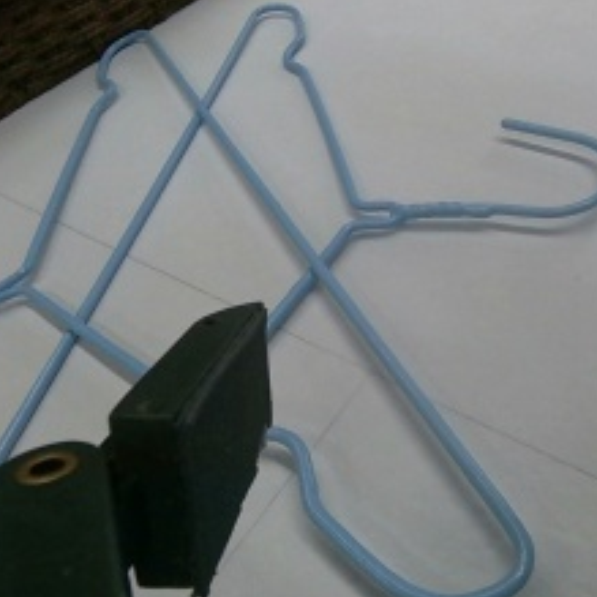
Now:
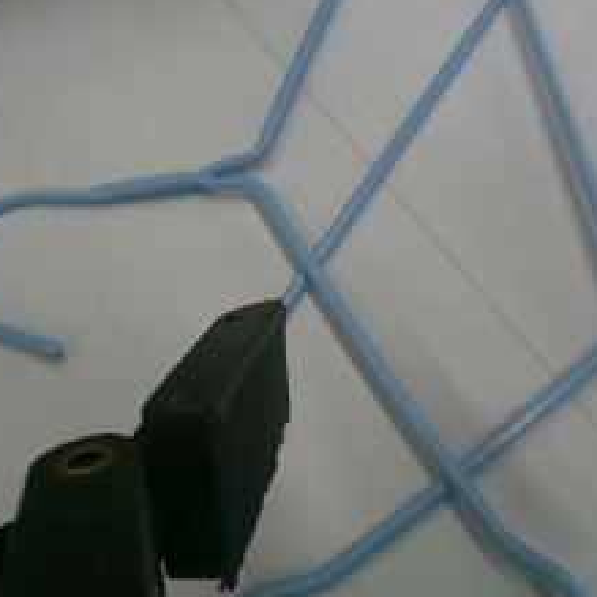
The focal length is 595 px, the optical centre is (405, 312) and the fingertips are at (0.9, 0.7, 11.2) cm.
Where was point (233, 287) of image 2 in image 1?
[16, 364]
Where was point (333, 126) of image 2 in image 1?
[85, 237]
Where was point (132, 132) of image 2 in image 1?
out of view
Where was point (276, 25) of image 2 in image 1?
[33, 194]
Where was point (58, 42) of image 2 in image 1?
out of view
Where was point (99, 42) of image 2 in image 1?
out of view
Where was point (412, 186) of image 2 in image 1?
[148, 251]
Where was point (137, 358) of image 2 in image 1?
out of view
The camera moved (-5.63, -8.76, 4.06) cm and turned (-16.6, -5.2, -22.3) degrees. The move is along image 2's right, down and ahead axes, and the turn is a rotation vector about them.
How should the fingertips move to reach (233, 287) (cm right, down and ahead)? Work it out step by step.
Match in image 1: (16, 364)
Lens distortion: small
Corrected for the turn = (16, 364) rotated by (16.6, 5.2, 22.3) degrees = (113, 53)
Parallax in y = 53 − 287 = -234 px
Pixels from centre = 53 − 312 = -259 px
Depth = (focal length × move down − pixels from centre × move ahead) ÷ parallax = (595 × (-8.76) − (-259) × 4.06) ÷ (-234) = (-5212.2 − (-1051.54)) ÷ (-234) = -4160.66 ÷ (-234) = 17.8 cm
Right of the camera = (x − centre x) × depth ÷ focal length = (233 − 405) × 17.8 ÷ 595 = -5.1 cm
Down from the camera = (y − centre y) × depth ÷ focal length = (287 − 312) × 17.8 ÷ 595 = -0.7 cm
Offset = (right, down, depth) − fingertips = (-5.1, -0.7, 17.8) − (0.9, 0.7, 11.2) = (-6.0, -1.4, 6.6) cm
Between the fingers? no
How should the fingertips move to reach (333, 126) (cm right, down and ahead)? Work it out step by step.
Match in image 1: (85, 237)
Lens distortion: small
Corrected for the turn = (85, 237) rotated by (16.6, 5.2, 22.3) degrees = (209, -57)
Parallax in y = -57 − 126 = -183 px
Pixels from centre = -57 − 312 = -369 px
Depth = (focal length × move down − pixels from centre × move ahead) ÷ parallax = (595 × (-8.76) − (-369) × 4.06) ÷ (-183) = (-5212.2 − (-1498.14)) ÷ (-183) = -3714.06 ÷ (-183) = 20.3 cm
Right of the camera = (x − centre x) × depth ÷ focal length = (333 − 405) × 20.3 ÷ 595 = -2.5 cm
Down from the camera = (y − centre y) × depth ÷ focal length = (126 − 312) × 20.3 ÷ 595 = -6.3 cm
Offset = (right, down, depth) − fingertips = (-2.5, -6.3, 20.3) − (0.9, 0.7, 11.2) = (-3.4, -7.0, 9.1) cm
Between the fingers? no
